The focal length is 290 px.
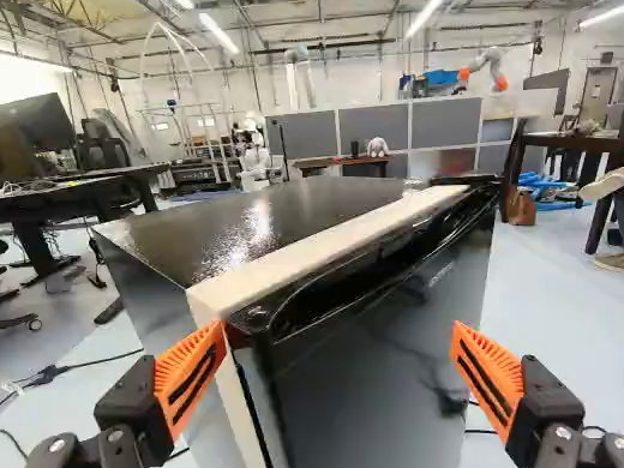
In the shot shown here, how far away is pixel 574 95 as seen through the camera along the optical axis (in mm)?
6284

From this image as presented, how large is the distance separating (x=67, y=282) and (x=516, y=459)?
128.46 inches

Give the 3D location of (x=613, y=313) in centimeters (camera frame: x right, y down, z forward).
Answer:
(150.5, 39.2, 124.5)

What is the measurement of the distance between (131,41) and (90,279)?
5.886 metres

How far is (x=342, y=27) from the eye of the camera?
21.814 ft

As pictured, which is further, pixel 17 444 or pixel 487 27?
pixel 487 27

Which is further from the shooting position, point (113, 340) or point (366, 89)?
point (366, 89)

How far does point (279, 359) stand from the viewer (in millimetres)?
162

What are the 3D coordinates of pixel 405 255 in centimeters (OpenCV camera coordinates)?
(8.8, 2.0, 26.3)

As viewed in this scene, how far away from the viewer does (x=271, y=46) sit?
6818mm

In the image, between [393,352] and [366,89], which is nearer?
[393,352]

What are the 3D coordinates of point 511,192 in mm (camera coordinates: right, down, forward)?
(1925, -399, 2650)

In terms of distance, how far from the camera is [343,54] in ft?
22.236

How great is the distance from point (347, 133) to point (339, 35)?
4.511 m

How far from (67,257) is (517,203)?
439.5 cm

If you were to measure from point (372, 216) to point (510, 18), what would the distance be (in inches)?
341.68

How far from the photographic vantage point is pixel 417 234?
288 mm

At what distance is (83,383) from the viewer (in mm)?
1305

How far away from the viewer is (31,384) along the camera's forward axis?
1332mm

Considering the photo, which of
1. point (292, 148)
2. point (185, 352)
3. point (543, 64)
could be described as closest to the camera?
point (185, 352)

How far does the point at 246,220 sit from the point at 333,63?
7513 millimetres

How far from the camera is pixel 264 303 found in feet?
0.588

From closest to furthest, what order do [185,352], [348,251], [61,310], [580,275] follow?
1. [185,352]
2. [348,251]
3. [580,275]
4. [61,310]
